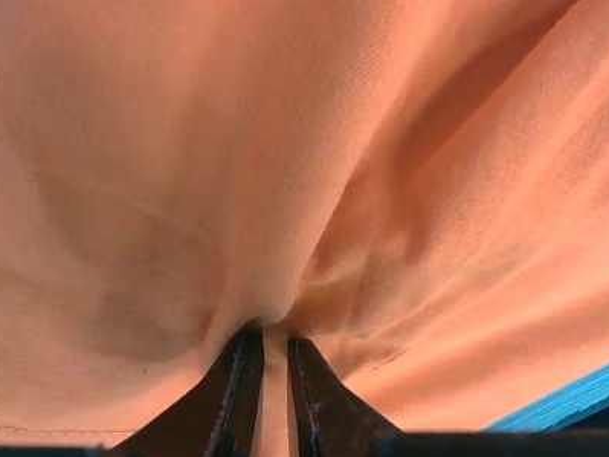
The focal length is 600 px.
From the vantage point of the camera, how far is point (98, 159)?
102 millimetres

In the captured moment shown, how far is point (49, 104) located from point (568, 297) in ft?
0.41

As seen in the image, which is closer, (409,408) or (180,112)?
(180,112)

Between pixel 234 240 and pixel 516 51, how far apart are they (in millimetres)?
61

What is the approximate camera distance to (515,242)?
0.12 m

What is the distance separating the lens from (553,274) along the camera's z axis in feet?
0.46

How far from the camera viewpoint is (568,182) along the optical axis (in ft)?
0.38

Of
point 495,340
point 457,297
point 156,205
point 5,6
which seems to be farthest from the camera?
point 495,340

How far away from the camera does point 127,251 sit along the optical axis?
0.12 metres

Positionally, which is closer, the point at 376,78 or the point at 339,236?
the point at 376,78

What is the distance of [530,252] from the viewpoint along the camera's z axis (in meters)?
0.13

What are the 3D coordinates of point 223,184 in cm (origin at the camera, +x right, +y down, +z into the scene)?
(-1.5, -0.8, 11.0)

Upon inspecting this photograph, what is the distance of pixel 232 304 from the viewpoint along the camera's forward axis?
5.13 inches

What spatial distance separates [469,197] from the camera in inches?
4.46

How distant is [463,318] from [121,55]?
0.10 metres

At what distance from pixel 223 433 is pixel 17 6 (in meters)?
0.07

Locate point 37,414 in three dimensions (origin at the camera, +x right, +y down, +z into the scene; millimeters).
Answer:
(-68, 47, 147)

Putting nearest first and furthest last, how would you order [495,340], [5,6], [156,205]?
[5,6], [156,205], [495,340]

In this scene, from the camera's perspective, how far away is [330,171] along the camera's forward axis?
4.12 inches

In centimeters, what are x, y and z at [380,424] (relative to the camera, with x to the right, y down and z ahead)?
(1.1, 2.9, 8.7)

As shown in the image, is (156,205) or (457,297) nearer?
(156,205)

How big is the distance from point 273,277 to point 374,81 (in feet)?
0.15

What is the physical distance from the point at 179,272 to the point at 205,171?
0.03 metres
